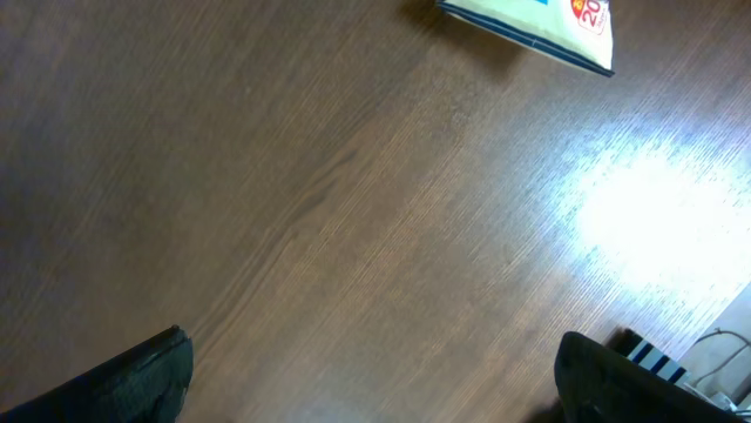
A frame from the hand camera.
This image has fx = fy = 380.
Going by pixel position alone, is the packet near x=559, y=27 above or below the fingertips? above
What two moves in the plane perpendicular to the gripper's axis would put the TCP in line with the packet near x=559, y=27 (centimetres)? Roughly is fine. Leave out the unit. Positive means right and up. 13, 8
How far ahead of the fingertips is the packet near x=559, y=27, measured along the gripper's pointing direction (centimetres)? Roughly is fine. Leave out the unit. 23
